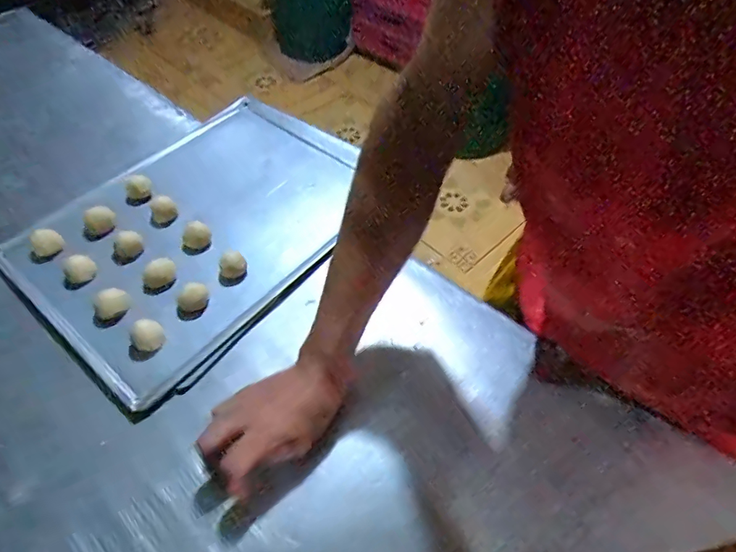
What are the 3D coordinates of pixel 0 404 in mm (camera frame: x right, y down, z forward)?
(-409, 143, 499)

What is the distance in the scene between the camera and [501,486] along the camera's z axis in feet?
1.52

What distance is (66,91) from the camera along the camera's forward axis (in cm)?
79.8

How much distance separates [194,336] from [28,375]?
0.21m

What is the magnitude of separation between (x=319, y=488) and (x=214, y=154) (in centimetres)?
51.4

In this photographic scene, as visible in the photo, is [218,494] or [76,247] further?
[76,247]

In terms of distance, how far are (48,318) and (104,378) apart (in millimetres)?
119

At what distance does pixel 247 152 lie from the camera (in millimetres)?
722

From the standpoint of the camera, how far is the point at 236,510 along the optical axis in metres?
0.42

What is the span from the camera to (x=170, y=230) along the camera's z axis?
0.61 metres

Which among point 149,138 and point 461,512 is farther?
point 149,138

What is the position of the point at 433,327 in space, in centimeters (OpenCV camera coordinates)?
(7.6, 6.0, 55.5)

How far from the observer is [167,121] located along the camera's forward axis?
776 millimetres

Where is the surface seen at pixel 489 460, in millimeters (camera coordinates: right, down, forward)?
(121, 184, 476)

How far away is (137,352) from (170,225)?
18.7 cm

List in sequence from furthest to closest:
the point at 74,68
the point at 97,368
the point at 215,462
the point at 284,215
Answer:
the point at 74,68
the point at 284,215
the point at 97,368
the point at 215,462

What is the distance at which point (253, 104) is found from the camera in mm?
798

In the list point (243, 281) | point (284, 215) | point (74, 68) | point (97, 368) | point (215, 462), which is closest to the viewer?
point (215, 462)

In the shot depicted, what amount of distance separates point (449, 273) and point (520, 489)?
3.955 feet

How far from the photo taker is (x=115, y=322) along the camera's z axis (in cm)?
52.7

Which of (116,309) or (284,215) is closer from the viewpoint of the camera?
(116,309)

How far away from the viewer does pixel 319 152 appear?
724mm

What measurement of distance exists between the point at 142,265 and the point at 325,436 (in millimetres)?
315
